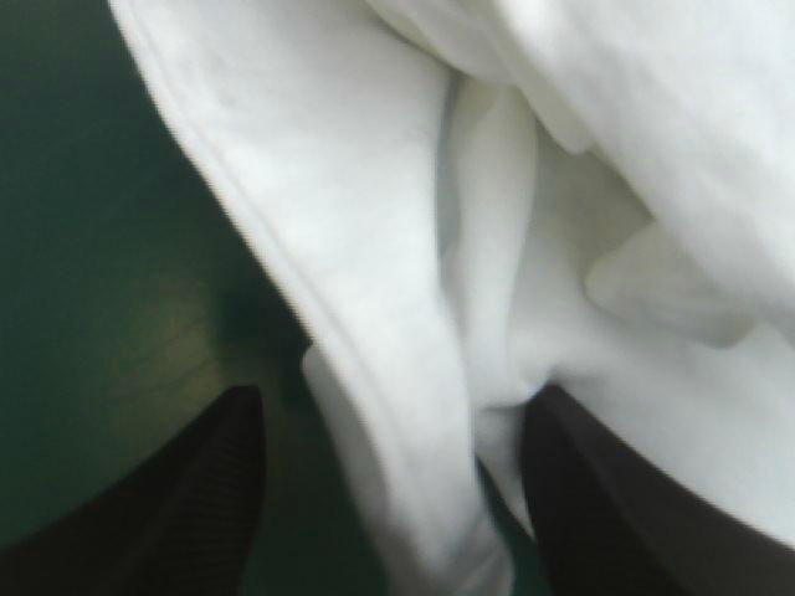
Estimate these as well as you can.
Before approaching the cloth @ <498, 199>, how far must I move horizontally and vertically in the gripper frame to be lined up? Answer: right by 0.8 in, then up by 1.6 in
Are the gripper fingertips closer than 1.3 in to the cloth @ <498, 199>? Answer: no
